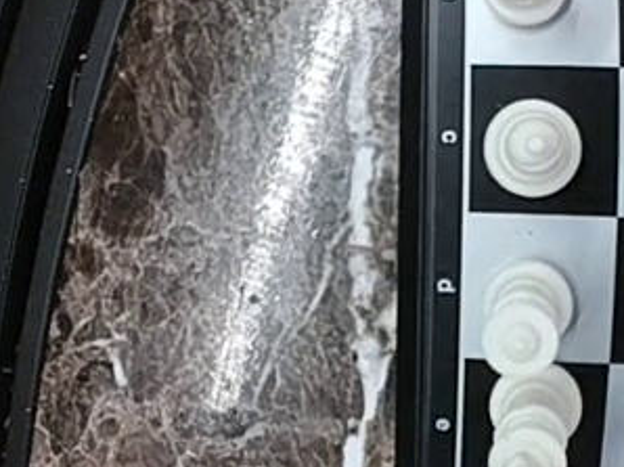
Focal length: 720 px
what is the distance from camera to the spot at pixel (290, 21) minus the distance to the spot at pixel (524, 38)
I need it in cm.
Roughly 3.3 centimeters
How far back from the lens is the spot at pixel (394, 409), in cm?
Roughly 15.9 centimeters
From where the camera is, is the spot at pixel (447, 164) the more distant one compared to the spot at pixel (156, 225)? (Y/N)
N
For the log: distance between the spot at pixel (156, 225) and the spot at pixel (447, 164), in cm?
Roughly 8.3 centimeters
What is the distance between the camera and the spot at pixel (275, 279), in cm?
Roughly 18.2 centimeters
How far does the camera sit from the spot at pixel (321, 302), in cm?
Roughly 17.8 centimeters
